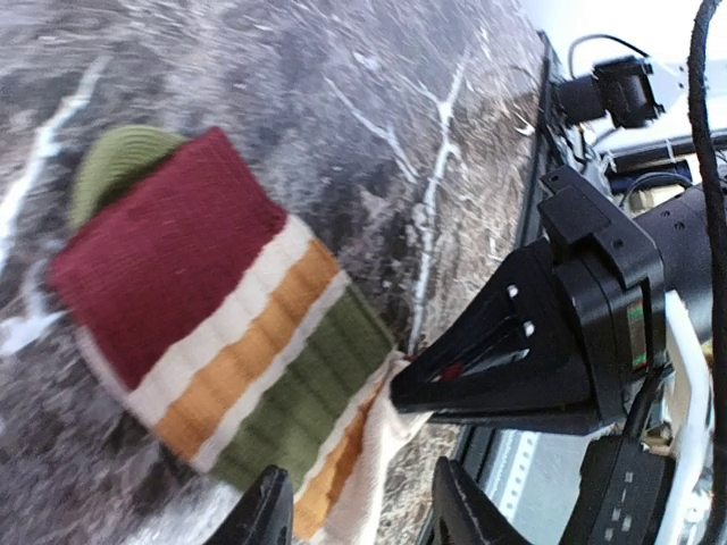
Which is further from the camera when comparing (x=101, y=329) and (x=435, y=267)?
(x=435, y=267)

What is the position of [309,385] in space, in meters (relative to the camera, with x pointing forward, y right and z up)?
(0.129, -0.015, -0.038)

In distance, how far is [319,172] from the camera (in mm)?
154

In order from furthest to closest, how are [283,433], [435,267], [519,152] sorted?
[519,152], [435,267], [283,433]

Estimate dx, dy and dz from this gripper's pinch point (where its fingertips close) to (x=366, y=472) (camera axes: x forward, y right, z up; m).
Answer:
(0.044, 0.002, -0.023)

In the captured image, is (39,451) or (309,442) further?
(309,442)

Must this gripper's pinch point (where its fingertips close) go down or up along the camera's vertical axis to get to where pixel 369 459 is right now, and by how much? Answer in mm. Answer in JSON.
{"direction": "down", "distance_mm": 19}

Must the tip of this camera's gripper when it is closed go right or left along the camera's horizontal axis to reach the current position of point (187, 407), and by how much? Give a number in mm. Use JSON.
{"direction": "left", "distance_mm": 49}

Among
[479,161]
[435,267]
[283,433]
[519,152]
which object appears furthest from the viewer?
[519,152]

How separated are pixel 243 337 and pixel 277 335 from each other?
12 mm

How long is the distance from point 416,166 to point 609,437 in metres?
0.160

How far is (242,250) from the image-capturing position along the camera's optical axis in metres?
0.115

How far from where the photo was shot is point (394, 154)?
190 millimetres

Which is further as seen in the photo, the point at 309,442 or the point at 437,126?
the point at 437,126

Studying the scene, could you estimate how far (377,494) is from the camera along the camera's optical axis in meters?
0.131

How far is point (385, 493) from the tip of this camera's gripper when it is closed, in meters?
0.089

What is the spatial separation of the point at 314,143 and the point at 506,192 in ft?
0.610

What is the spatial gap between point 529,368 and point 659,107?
0.404 m

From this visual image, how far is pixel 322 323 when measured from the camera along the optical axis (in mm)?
134

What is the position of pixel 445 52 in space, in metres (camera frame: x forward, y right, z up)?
(0.247, 0.066, 0.160)

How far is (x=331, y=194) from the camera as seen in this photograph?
0.157m

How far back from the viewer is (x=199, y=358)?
0.104 m

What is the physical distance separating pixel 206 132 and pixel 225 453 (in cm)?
10.4

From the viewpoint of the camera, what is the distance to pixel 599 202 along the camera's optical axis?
10.3 cm

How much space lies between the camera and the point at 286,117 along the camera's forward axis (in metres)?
0.145

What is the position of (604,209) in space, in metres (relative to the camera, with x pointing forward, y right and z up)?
(0.099, 0.075, 0.019)

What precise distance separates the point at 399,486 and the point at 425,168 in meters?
0.166
